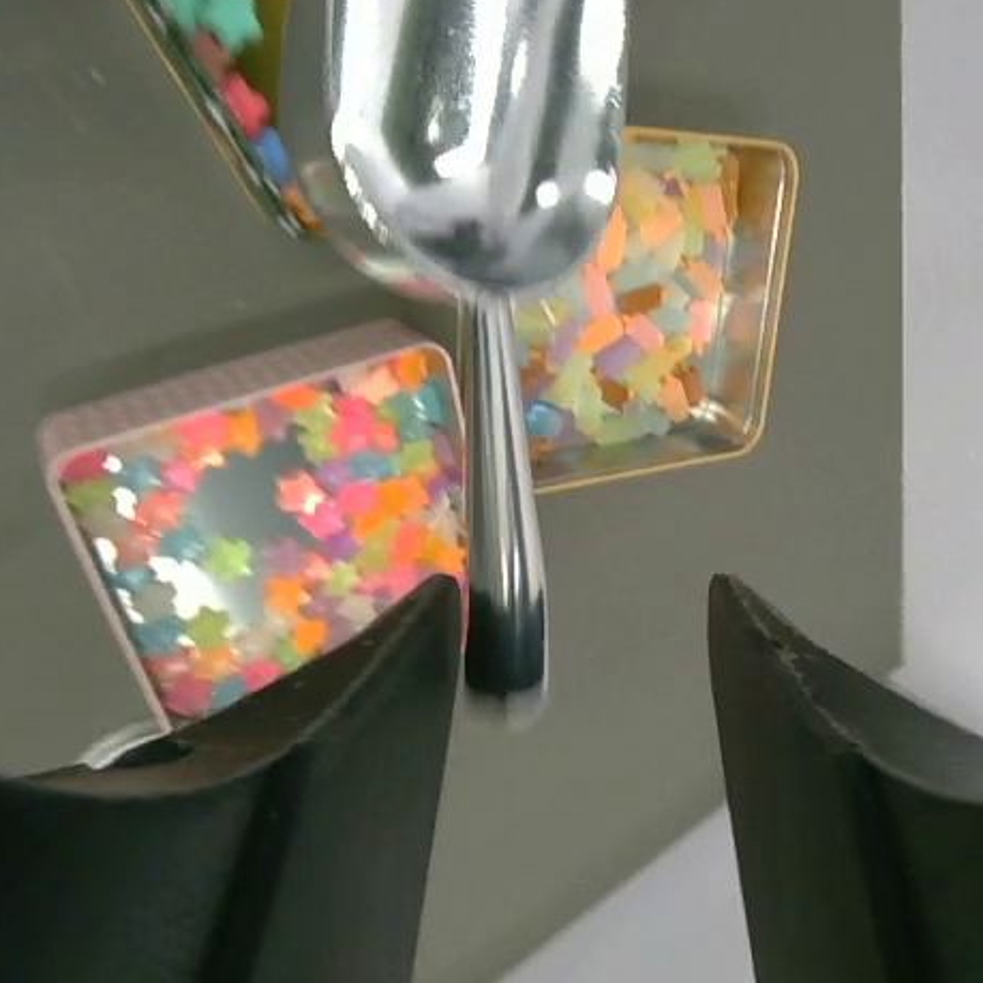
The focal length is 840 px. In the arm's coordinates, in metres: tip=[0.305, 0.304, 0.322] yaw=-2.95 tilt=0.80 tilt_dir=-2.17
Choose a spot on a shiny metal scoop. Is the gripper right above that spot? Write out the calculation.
Shiny metal scoop: pixel (457, 82)
Spot straight below the gripper: (200, 336)
Offset right in the image ~ -0.015 m (measured in the arm's xy plane; from this camera angle, the point appears right of the landing spot)
Offset up in the image ~ 0.081 m
Image right, in the arm's axes = (cos(yaw), sin(yaw)) = (cos(-2.95), sin(-2.95)) = (-0.982, -0.190)
Image up, in the arm's axes = (-sin(yaw), cos(yaw)) = (0.190, -0.982)
Move = offset right * image right + offset up * image up = -0.015 * (-0.982, -0.190) + 0.081 * (0.190, -0.982) = (0.030, -0.077) m
New position = tip + move = (0.305, 0.304) + (0.030, -0.077) = (0.335, 0.227) m
Length of the move = sqrt(0.030**2 + (-0.077)**2) = 0.083 m
Lined up (within 0.02 m)? 0.083 >= 0.02, so no
